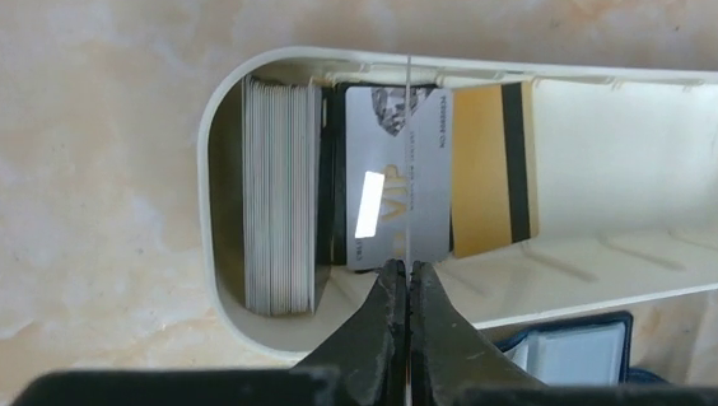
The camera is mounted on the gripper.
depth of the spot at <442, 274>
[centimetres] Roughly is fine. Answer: Looks like 27 centimeters.
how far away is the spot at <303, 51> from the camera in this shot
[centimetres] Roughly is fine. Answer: It's about 20 centimeters away.
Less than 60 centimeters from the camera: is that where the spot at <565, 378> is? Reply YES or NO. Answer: YES
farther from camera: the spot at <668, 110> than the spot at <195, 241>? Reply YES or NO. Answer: YES
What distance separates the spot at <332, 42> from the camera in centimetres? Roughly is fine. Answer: That's 25 centimeters.
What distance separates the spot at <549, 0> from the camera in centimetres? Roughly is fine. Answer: The camera is 28 centimeters from the spot at <549, 0>.
